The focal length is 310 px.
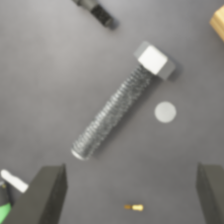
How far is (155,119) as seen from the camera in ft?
0.95

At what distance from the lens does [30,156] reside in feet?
1.05

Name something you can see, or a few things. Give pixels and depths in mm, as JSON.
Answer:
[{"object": "bolt", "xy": [122, 99], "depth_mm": 271}, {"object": "battery", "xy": [0, 200], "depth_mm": 319}, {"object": "coin", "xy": [165, 112], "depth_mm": 284}]

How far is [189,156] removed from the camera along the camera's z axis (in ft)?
0.94

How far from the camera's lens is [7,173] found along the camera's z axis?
325mm
